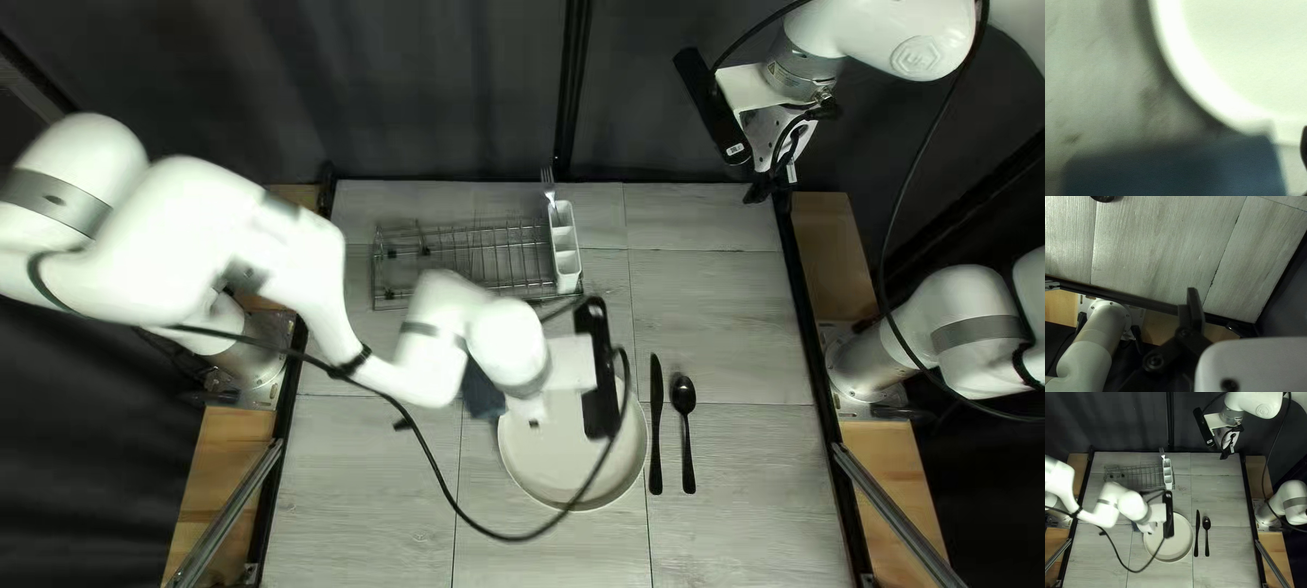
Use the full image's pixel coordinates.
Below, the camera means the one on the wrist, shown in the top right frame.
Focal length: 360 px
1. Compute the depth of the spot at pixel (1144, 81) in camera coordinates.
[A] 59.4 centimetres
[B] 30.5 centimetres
B
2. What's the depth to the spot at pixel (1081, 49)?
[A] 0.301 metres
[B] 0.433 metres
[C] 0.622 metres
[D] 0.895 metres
A
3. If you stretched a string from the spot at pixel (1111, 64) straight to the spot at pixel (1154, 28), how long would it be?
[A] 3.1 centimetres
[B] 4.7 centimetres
B
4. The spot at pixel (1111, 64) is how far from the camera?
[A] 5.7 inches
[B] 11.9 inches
B
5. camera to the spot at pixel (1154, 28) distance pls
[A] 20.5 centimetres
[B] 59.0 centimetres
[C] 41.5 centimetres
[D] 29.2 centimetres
D
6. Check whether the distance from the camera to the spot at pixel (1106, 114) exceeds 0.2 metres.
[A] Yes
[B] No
A
